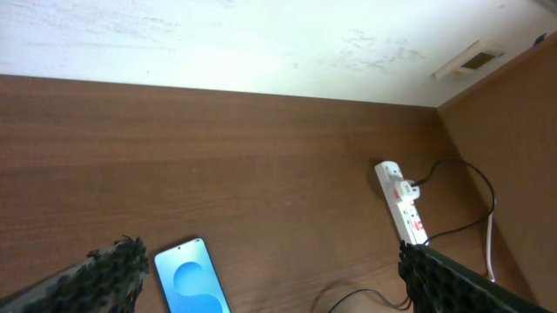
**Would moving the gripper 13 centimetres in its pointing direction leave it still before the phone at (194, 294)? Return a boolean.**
true

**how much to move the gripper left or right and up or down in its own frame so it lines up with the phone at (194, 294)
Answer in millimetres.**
Go 117 millimetres left and 273 millimetres down.

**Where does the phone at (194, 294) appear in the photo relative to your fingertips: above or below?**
The phone at (194, 294) appears below the fingertips in the photo.

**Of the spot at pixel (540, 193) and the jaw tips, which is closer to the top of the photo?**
The spot at pixel (540, 193) is closer to the top edge than the jaw tips.

